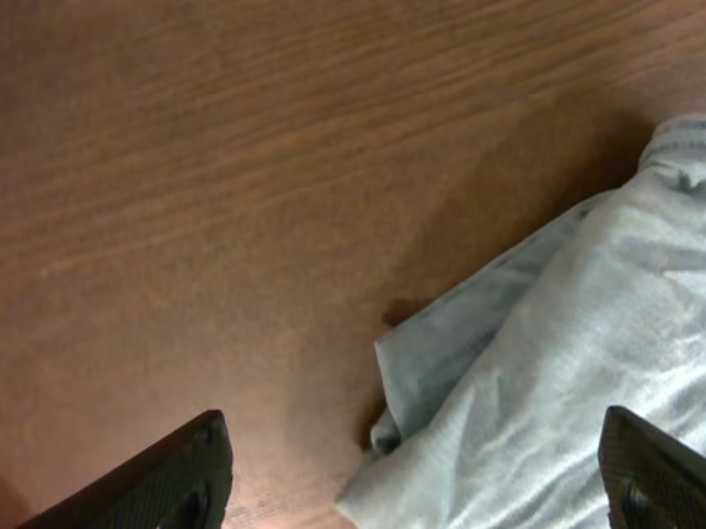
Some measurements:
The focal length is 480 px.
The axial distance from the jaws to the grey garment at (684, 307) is 2.8 inches.
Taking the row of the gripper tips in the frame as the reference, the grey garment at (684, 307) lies above it.
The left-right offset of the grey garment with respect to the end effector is 3.7 inches to the right.
